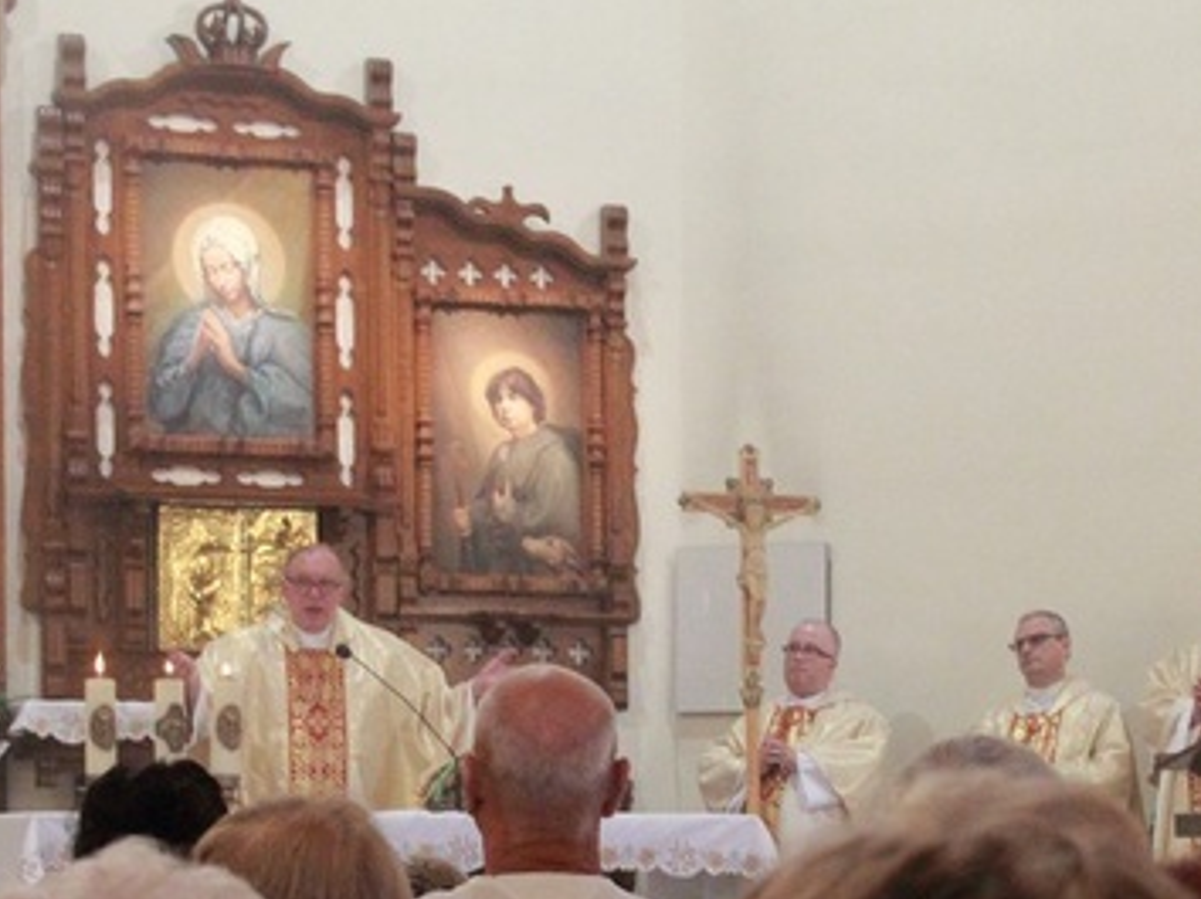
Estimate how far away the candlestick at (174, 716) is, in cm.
917.2
